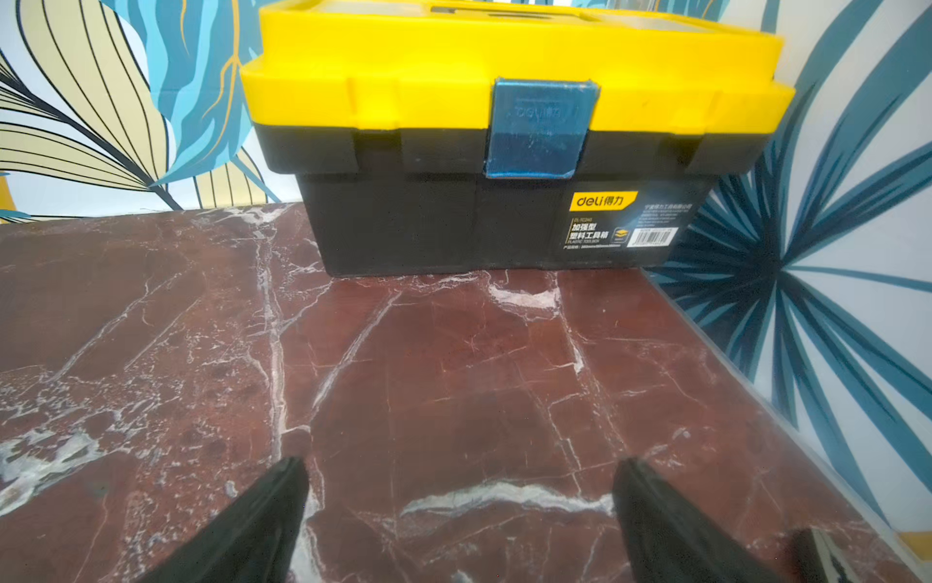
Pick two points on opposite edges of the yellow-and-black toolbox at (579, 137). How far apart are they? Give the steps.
Real span ≈ 34.2 cm
Endpoints: (258, 137), (768, 137)
Span in the image = 768 - 258 = 510 px
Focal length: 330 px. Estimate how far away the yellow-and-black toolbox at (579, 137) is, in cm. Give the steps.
Depth = focal length · real span / span in the image = 330 · 34.2 / 510 = 22.1 cm
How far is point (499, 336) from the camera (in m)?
0.262
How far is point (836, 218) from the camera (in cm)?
23.0
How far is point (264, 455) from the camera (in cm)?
19.2
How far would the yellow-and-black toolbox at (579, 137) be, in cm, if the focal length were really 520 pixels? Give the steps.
Depth = focal length · real span / span in the image = 520 · 34.2 / 510 = 34.9 cm
